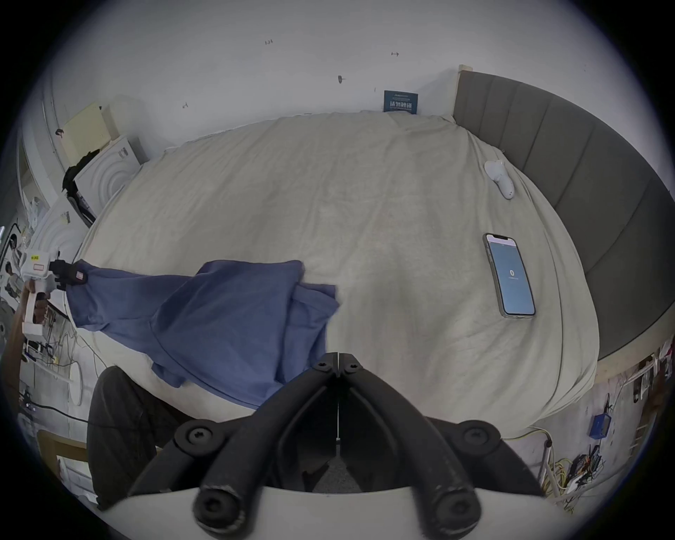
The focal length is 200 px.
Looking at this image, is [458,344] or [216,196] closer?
[458,344]

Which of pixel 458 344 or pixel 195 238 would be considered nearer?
pixel 458 344

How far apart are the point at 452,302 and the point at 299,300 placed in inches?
7.54

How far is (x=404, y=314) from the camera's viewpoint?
222 millimetres

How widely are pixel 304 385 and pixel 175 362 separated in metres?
0.227

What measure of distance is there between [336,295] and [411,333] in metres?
0.100

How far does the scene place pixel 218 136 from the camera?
75.2cm

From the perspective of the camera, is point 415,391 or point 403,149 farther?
point 403,149

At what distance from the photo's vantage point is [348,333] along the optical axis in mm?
216

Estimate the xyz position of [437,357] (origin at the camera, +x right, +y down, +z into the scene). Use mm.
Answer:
(111, 96, 190)

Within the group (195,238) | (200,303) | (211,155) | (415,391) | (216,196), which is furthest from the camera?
(211,155)

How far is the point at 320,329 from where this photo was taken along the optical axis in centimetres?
21.7

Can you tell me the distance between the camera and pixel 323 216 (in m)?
0.317

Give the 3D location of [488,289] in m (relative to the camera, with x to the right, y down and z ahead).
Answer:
(0.210, 0.026, 0.226)

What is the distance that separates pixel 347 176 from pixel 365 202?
0.303 feet

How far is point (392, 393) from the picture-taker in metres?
0.067

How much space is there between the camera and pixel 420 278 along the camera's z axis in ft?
0.807

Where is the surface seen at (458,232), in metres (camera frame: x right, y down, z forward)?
(0.195, -0.060, 0.281)

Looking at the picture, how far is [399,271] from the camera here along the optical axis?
25.4 cm

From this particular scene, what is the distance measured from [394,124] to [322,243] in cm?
61.3

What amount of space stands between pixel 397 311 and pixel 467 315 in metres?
0.092

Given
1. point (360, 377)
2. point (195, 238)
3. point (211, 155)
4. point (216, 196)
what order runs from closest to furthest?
point (360, 377) < point (195, 238) < point (216, 196) < point (211, 155)

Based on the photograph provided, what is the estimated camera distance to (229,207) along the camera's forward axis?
357 mm
